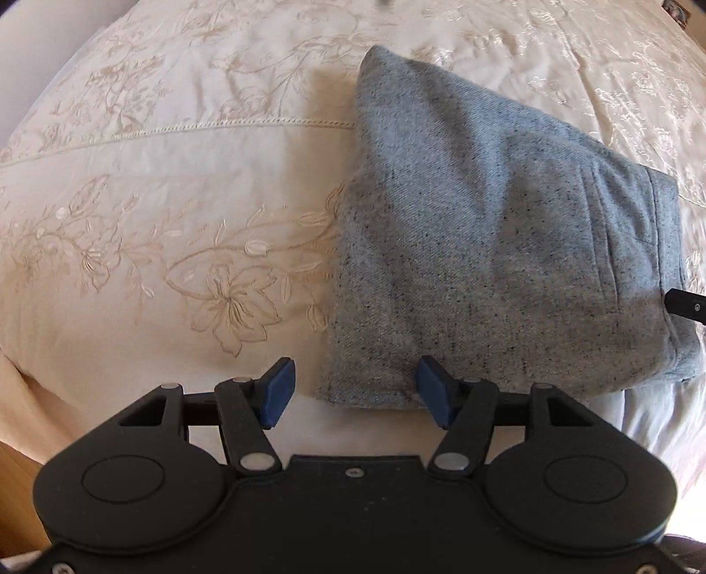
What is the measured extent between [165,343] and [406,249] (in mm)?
164

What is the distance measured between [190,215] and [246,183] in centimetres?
4.8

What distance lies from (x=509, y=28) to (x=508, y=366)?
0.404m

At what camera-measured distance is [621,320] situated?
0.504ft

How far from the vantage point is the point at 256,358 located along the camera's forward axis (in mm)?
183

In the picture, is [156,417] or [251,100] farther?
[251,100]

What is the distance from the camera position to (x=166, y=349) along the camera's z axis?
186mm

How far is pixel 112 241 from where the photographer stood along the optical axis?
0.210m

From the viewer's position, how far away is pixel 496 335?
0.523 ft

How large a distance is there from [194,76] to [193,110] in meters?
0.060

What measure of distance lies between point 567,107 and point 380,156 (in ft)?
0.752

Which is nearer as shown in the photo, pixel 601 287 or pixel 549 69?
pixel 601 287

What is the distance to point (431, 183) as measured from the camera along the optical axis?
183 millimetres

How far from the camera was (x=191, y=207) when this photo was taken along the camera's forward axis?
0.216 metres

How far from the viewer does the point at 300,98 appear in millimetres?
244

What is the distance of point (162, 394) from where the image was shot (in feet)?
0.276

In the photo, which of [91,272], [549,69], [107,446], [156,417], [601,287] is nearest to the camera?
[107,446]

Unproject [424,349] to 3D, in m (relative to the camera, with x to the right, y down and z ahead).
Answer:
(0.033, 0.029, 0.155)

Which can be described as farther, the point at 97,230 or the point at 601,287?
the point at 97,230

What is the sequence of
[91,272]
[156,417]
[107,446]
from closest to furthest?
[107,446]
[156,417]
[91,272]

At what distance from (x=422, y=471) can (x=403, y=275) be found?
12.0 centimetres

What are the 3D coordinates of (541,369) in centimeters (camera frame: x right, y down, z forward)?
(9.9, 4.3, 15.1)

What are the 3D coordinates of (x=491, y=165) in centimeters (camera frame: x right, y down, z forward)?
(8.7, -8.0, 18.6)
